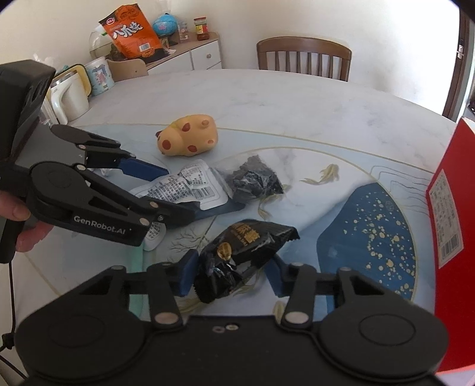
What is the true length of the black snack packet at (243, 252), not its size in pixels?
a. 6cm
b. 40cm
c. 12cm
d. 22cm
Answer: a
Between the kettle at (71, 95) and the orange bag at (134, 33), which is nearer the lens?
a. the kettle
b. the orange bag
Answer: a
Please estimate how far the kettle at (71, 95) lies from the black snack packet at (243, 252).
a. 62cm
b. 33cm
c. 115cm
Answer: a
